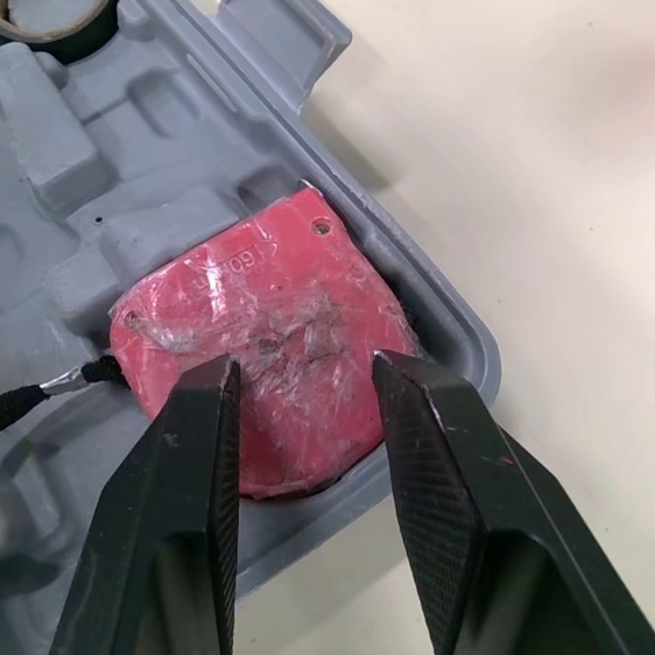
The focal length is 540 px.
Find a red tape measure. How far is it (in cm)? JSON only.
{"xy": [274, 307], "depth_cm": 11.1}
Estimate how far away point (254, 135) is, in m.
0.134
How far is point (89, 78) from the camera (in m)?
0.151
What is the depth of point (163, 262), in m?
0.121
